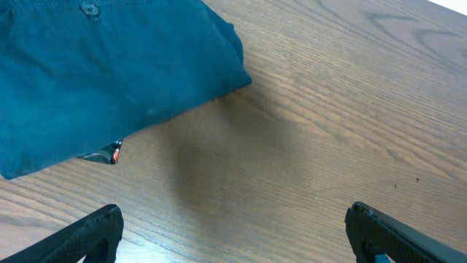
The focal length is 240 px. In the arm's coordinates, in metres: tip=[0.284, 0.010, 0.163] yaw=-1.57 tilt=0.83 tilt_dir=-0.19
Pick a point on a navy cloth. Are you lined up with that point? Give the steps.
Navy cloth: at (112, 63)
Going straight down, the gripper lands at: (201, 217)
Error right in the image: about -0.093 m
Error up in the image: about 0.128 m
Image right, in the arm's axes = (cos(yaw), sin(yaw)) = (cos(-1.57), sin(-1.57)) = (0.001, -1.000)
Image up, in the arm's axes = (-sin(yaw), cos(yaw)) = (1.000, 0.001)
Move = error right * image right + error up * image up = -0.093 * (0.001, -1.000) + 0.128 * (1.000, 0.001) = (0.128, 0.093) m
Goal = tip + move = (0.284, 0.010) + (0.128, 0.093) = (0.412, 0.103) m
Distance to move = sqrt(0.128^2 + 0.093^2) = 0.158 m
Lined up (within 0.02 m)? 0.158 >= 0.02, so no
